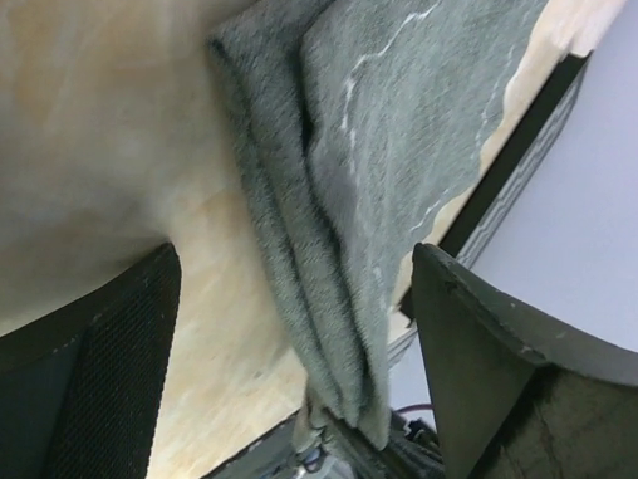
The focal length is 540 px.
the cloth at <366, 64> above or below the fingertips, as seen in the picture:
above
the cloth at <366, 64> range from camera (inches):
6
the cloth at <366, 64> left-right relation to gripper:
right
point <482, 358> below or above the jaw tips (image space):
below
